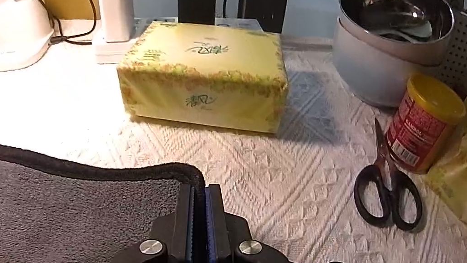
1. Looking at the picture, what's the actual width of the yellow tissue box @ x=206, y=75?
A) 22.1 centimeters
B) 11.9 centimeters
B)
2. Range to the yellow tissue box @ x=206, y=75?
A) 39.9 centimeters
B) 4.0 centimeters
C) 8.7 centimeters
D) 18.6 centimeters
D)
